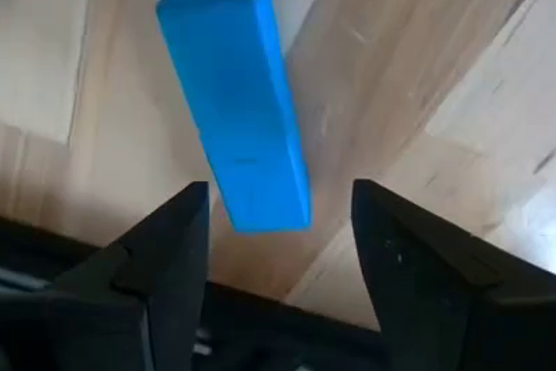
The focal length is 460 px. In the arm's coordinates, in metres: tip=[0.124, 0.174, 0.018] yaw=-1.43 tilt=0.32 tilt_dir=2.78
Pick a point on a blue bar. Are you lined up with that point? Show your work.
Blue bar: at (235, 99)
Where the gripper would land: (293, 151)
Offset right in the image ≈ -0.015 m
Offset up in the image ≈ 0.016 m
Image right, in the arm's axes = (cos(yaw), sin(yaw)) = (cos(-1.43), sin(-1.43)) = (0.140, -0.990)
Image up, in the arm's axes = (-sin(yaw), cos(yaw)) = (0.990, 0.140)
Move = offset right × image right + offset up × image up = -0.015 × (0.140, -0.990) + 0.016 × (0.990, 0.140) = (0.014, 0.017) m
Target = tip + move = (0.124, 0.174) + (0.014, 0.017) = (0.138, 0.191) m
Distance to move = √(0.014² + 0.017²) = 0.022 m
Lined up (within 0.02 m)? 0.022 ≥ 0.02, so no
